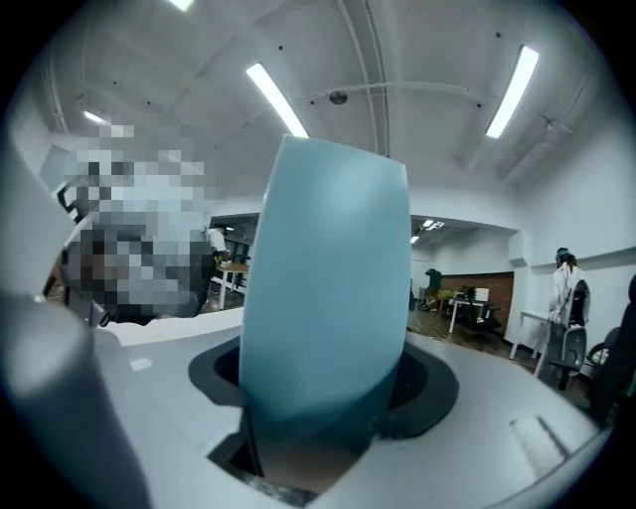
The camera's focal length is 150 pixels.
> Nearer to camera: pixel [225, 155], or pixel [250, 125]?
Pixel [250, 125]
> What's farther from the viewpoint: pixel [236, 127] or pixel [448, 220]?
Pixel [236, 127]
> How far does the camera sit from pixel [265, 157] (meters)? No need to be exact.
3.4 metres
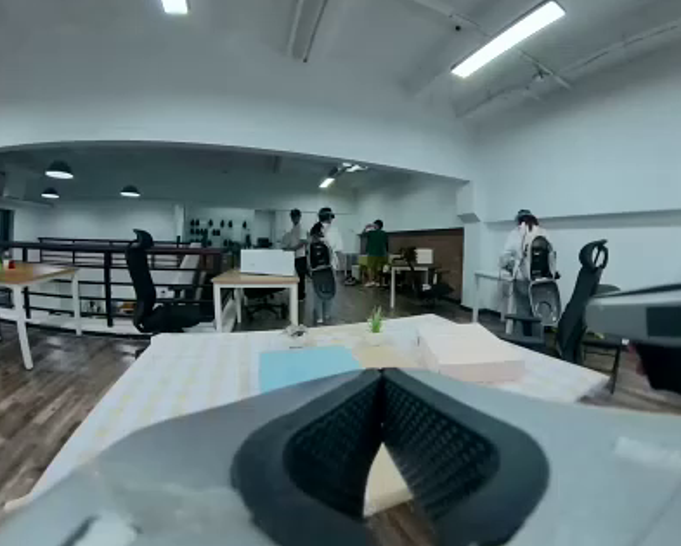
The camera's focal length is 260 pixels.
> Nearer to camera: pixel [570, 52], or pixel [250, 68]?
Pixel [570, 52]
> What's farther from the viewpoint: pixel [576, 70] or pixel [543, 130]?
Pixel [543, 130]
> How far does the camera sit from pixel [482, 260] (meters)? No need to be exact.
3.6 metres
